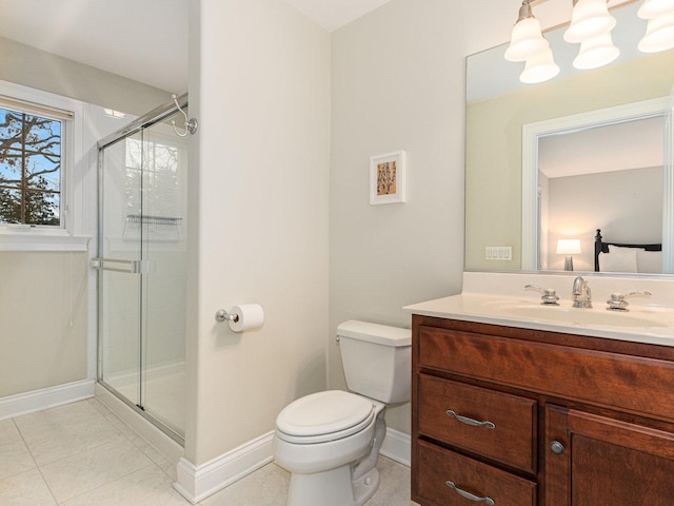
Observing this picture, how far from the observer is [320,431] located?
133 cm

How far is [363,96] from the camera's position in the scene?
6.81ft

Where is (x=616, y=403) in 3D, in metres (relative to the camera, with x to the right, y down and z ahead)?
(0.71, 0.38, 0.90)

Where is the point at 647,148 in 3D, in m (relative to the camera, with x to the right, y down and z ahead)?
(1.14, -0.39, 1.31)

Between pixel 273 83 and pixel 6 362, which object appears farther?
pixel 6 362

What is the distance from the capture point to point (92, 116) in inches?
103

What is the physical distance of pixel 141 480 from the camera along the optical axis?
5.57ft

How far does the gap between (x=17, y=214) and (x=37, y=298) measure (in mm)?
582

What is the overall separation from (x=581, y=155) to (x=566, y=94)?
0.85 feet

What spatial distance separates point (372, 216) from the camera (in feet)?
6.65

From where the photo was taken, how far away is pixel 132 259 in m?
2.36

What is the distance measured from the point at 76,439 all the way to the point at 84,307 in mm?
954

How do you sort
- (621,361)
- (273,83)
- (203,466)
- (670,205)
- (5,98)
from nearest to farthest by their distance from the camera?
(621,361) < (670,205) < (203,466) < (273,83) < (5,98)

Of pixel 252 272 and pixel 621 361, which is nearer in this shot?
pixel 621 361

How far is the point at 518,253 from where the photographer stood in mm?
1570

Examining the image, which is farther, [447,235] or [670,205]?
[447,235]

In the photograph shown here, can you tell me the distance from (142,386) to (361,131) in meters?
2.06

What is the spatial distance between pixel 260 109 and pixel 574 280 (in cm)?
164

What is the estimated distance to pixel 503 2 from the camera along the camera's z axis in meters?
1.58

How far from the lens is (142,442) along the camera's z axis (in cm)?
204

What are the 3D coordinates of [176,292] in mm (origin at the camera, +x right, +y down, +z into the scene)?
(-952, 234, 2111)

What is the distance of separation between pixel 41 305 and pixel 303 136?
6.99 ft

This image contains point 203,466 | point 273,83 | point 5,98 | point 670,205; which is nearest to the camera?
point 670,205
